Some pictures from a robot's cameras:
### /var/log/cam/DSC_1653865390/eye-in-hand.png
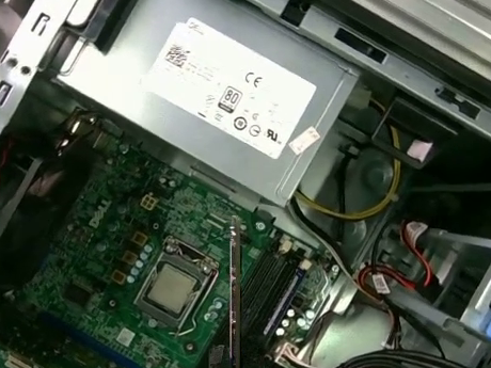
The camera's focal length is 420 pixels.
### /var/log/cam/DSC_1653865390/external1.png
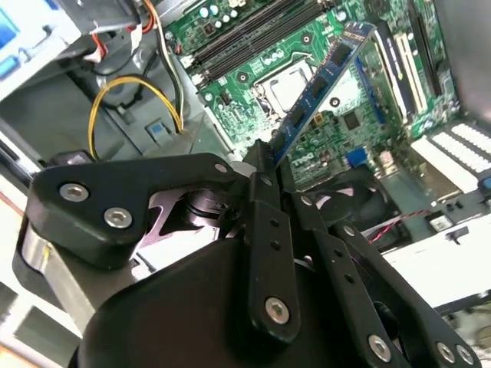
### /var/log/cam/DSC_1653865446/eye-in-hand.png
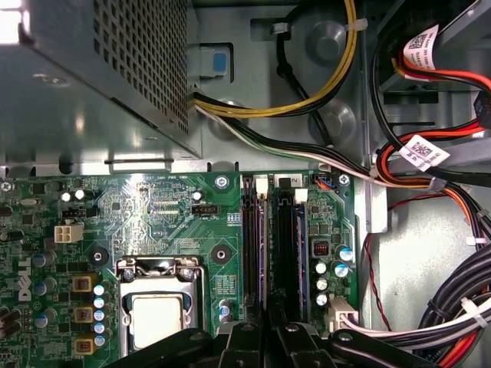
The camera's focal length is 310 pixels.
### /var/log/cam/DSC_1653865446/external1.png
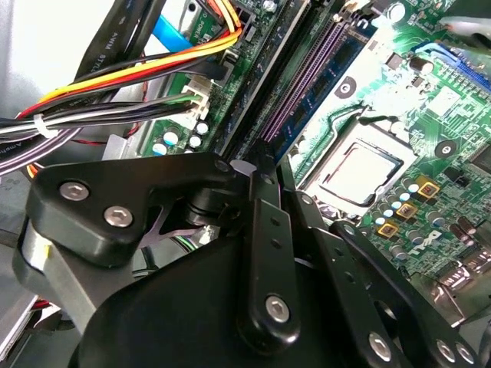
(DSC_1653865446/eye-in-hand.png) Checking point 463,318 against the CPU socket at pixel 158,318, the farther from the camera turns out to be the CPU socket at pixel 158,318.
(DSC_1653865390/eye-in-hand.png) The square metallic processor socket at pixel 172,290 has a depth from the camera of 34.4 cm.
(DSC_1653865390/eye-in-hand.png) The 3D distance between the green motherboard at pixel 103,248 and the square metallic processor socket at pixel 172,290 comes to 6.7 cm.
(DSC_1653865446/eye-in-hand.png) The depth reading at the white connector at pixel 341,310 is 15.8 cm.
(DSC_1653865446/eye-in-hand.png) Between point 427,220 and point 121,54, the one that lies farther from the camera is point 427,220.
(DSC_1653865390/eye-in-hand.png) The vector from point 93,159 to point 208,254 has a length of 12.1 cm.
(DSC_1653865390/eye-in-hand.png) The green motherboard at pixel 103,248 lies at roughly 33.8 cm from the camera.
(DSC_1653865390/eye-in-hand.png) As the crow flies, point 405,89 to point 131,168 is 22.2 cm.
